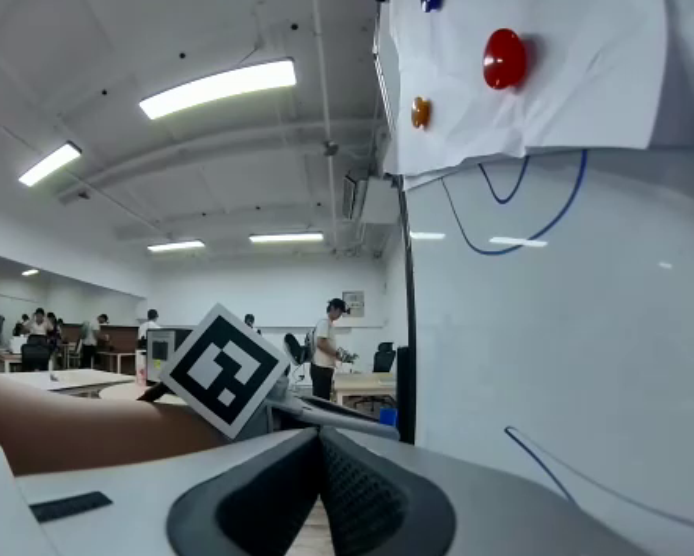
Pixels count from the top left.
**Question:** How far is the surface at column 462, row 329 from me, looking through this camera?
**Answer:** 0.154 metres

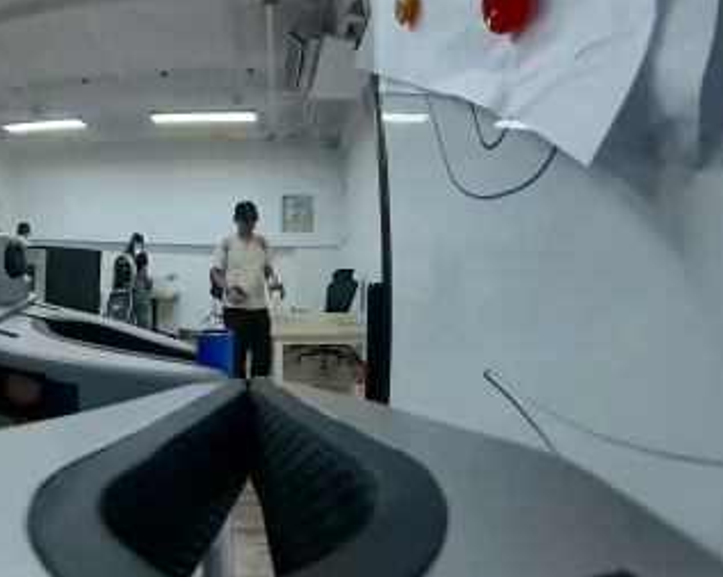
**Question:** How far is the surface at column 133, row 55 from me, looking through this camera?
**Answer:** 2.474 metres

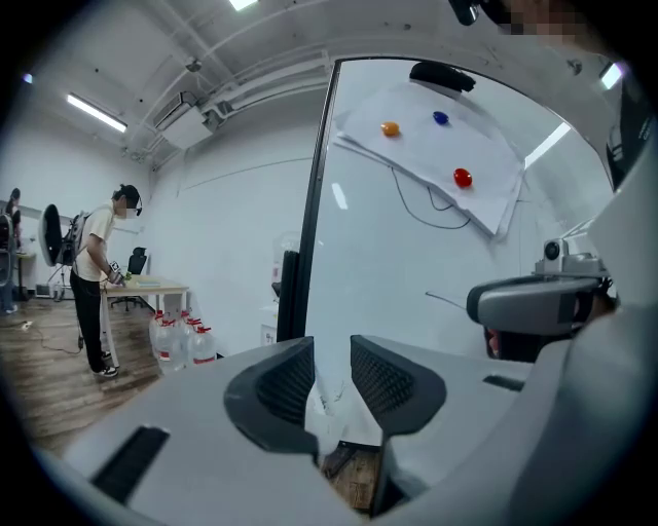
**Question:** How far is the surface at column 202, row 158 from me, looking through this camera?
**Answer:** 1.798 metres

